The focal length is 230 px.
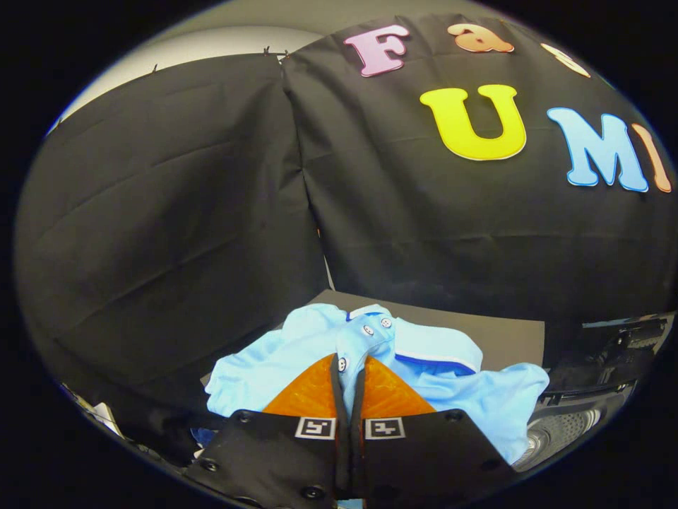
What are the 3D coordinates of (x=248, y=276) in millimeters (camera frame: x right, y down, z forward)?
(-292, 77, 707)

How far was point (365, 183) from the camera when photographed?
0.75 m

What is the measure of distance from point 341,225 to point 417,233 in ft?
0.88

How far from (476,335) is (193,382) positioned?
2.967 feet

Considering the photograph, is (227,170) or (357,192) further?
(357,192)

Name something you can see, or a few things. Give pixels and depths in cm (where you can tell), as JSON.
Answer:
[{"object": "washing machine", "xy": [608, 353]}, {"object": "collar", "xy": [435, 346]}, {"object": "black cloth wall", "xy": [177, 212], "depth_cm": 54.9}]

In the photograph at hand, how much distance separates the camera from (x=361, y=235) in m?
0.83

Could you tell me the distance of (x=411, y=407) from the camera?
0.07 meters

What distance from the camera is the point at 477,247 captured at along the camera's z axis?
680mm

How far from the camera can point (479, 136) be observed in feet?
1.73

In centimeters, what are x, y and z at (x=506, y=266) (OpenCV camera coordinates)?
(56.8, 3.9, 63.6)

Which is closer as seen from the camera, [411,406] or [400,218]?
[411,406]

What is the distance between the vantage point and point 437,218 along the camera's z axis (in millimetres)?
716

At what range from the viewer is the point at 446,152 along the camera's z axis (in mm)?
606

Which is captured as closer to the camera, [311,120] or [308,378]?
[308,378]

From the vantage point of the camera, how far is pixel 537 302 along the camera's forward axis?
58.9 centimetres

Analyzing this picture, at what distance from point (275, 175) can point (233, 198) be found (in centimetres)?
16.2

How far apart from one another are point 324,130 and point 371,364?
31.90 inches
